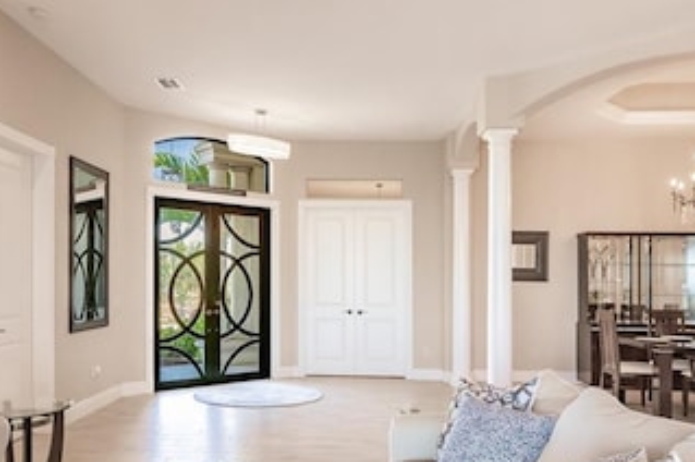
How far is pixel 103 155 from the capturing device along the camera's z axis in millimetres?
6283

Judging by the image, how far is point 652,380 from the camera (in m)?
6.53

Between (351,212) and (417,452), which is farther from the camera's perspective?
(351,212)

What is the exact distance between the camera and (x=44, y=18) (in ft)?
14.7

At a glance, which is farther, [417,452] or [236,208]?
[236,208]

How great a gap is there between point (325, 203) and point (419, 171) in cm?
133

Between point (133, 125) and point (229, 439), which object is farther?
point (133, 125)

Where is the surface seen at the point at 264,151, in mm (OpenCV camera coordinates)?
(-863, -784, 6430)

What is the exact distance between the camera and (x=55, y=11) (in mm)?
4394

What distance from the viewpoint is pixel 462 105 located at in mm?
6851

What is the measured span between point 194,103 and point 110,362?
2889 millimetres

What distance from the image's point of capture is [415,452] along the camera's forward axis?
2.80 metres

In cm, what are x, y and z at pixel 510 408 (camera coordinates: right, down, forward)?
(67, 74, 261)

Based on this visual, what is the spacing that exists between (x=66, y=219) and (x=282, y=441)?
105 inches

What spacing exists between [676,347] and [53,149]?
5964 mm

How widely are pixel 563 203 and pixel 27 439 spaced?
712 cm

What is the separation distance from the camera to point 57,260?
5182 mm

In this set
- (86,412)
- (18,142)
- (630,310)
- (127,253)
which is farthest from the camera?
(630,310)

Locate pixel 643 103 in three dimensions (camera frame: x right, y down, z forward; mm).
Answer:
(3403, -1440, 7796)

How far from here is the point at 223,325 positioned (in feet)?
25.7

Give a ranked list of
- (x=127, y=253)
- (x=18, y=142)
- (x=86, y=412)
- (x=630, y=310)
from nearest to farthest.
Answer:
1. (x=18, y=142)
2. (x=86, y=412)
3. (x=127, y=253)
4. (x=630, y=310)

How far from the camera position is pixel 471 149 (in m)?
7.56

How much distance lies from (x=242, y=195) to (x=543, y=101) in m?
3.87
